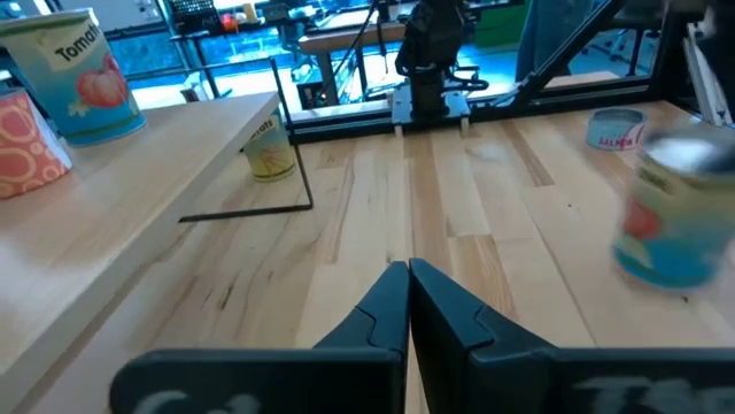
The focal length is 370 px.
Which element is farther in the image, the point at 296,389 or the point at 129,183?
the point at 129,183

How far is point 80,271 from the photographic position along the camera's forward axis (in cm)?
16.0

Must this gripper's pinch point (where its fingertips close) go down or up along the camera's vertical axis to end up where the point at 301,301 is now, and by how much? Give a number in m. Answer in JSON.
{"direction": "down", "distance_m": 0.062}

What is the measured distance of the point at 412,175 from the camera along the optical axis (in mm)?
493

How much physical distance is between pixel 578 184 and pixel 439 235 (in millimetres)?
177

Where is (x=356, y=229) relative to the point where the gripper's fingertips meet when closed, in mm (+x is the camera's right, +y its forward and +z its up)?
(-26, 302, -1)

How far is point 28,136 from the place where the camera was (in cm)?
24.3

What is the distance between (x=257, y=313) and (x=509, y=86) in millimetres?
555

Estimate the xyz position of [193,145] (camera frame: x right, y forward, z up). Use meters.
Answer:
(-0.133, 0.277, 0.049)

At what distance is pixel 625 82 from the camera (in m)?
0.604

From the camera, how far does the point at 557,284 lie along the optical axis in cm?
30.5

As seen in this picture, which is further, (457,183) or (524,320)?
(457,183)

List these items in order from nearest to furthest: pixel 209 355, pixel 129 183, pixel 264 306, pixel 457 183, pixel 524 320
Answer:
pixel 209 355 < pixel 129 183 < pixel 524 320 < pixel 264 306 < pixel 457 183

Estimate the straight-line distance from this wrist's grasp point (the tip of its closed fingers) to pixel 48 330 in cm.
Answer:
13.1

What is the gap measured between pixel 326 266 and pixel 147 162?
0.588 feet

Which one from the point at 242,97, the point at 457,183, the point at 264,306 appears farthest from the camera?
the point at 457,183

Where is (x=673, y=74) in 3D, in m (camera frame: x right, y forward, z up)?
(0.450, 0.547, 0.203)

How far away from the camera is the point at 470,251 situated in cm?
35.4

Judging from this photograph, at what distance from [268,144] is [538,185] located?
1.167ft

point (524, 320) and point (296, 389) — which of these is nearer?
point (296, 389)

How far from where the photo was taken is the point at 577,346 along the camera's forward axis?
0.259m

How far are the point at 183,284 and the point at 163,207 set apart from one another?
20.7 cm

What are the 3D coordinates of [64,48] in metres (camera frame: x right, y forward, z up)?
(-0.235, 0.282, 0.124)

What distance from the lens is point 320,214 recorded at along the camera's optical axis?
0.448 m

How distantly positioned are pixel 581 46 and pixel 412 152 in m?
0.298

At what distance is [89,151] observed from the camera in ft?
1.006

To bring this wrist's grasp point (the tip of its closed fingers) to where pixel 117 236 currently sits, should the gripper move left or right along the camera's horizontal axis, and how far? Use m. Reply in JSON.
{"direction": "left", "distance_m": 0.134}
